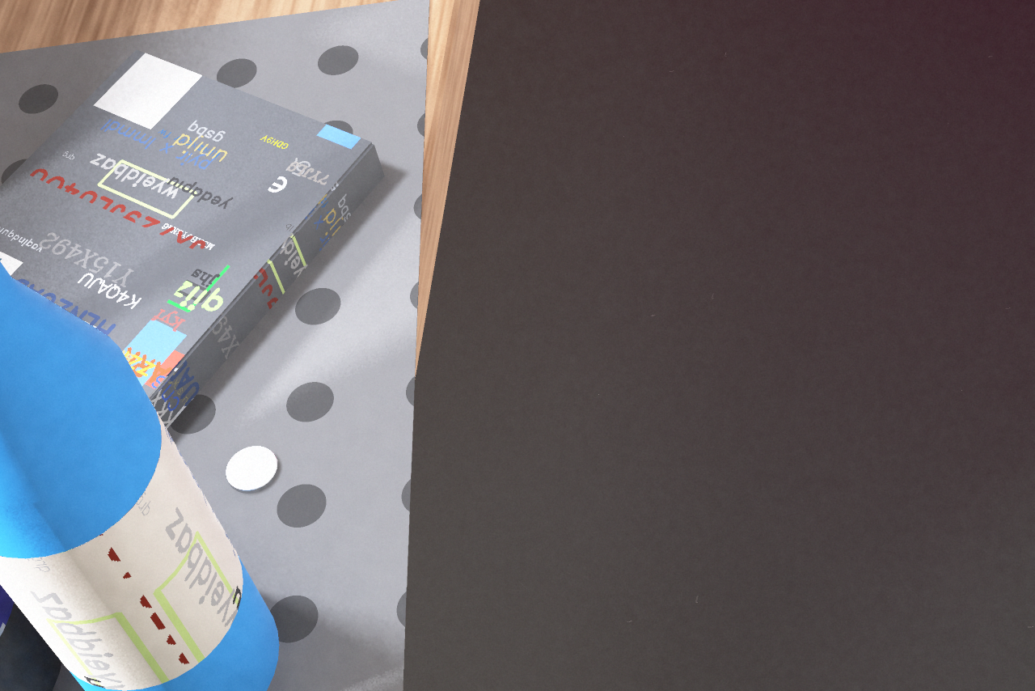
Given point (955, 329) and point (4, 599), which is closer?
point (4, 599)

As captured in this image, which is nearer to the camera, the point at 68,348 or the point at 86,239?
the point at 68,348

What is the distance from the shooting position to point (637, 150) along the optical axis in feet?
6.287

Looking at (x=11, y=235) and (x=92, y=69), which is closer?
(x=11, y=235)

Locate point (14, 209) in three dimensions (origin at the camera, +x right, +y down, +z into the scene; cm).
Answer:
(-19.0, -5.1, 68.0)

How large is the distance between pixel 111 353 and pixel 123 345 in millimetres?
174

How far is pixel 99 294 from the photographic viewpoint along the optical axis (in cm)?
64.6

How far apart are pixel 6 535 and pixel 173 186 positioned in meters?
0.245

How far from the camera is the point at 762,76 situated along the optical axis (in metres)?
1.951

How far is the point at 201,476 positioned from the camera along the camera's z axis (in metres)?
0.612

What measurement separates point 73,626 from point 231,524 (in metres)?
0.112

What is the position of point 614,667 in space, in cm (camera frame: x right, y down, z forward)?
(8.3, 27.8, 155.4)

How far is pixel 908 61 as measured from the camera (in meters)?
1.928

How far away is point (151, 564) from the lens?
1.583ft

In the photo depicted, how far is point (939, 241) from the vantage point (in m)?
1.774

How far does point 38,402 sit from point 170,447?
5.8cm

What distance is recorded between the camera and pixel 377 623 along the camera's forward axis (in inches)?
22.28

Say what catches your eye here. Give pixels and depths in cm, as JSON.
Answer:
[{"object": "coin", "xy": [251, 469], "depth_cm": 60.8}]
